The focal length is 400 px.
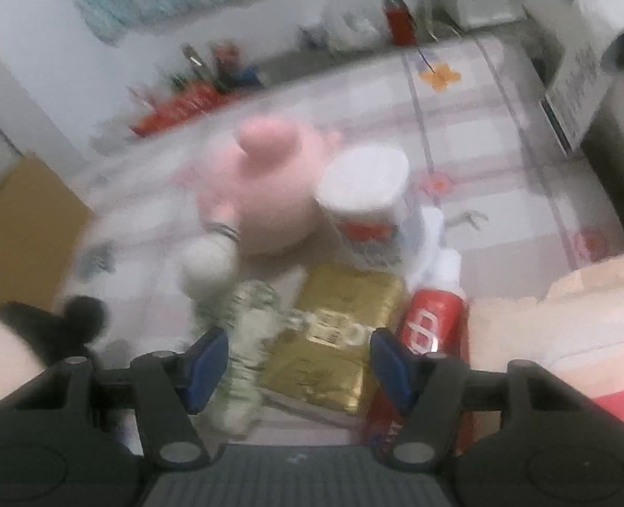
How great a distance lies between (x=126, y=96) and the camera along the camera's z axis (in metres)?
1.457

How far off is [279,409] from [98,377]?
0.367ft

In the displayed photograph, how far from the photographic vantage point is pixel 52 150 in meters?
1.292

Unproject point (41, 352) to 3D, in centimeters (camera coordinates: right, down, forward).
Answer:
(-15.3, 5.7, 18.3)

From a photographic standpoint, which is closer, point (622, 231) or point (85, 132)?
point (622, 231)

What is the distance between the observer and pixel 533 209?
0.192 metres

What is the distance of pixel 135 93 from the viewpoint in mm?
1459

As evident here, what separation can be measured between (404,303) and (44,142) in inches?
62.88

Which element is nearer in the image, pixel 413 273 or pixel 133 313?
pixel 413 273

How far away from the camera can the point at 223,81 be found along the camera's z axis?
1.542 meters

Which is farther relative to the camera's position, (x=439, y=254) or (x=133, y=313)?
(x=133, y=313)

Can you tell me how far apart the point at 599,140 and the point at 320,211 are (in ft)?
0.595

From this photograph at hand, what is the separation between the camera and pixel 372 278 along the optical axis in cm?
18.7

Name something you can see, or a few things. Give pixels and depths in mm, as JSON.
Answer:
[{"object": "gold packet", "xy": [335, 344], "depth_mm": 174}]

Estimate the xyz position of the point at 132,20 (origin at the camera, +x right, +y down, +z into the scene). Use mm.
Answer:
(-787, -1037, 1416)

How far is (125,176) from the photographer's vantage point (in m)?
0.401

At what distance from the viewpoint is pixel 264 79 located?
1.466m

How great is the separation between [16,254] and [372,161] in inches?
15.07
